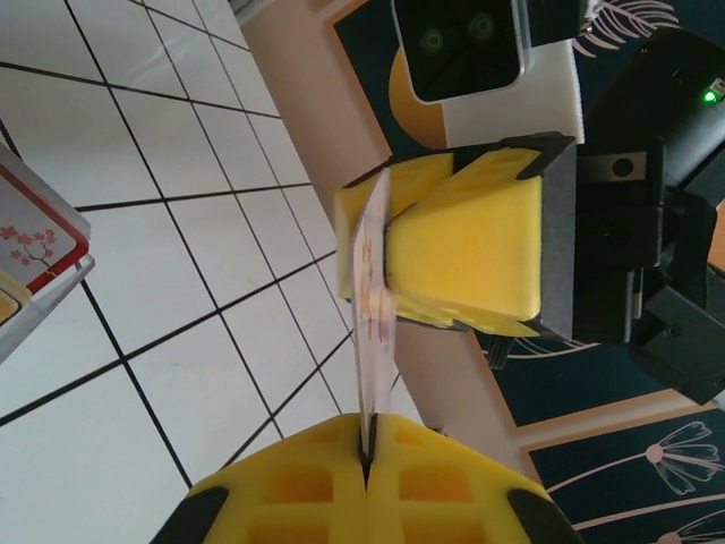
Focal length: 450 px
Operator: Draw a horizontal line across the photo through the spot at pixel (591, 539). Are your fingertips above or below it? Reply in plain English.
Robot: In the photo, the fingertips are above the spot at pixel (591, 539).
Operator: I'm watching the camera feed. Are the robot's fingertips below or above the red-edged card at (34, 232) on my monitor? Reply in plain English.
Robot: In the 2D image, the robot's fingertips are below the red-edged card at (34, 232).
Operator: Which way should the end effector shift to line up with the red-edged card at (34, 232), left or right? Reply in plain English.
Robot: Aligning the TCP with the red-edged card at (34, 232) requires a shift to the left.
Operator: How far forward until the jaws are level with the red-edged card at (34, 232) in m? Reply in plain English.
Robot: Projected onto the approach axis, the distance from the fingertips to the red-edged card at (34, 232) comes to 0.104 m.
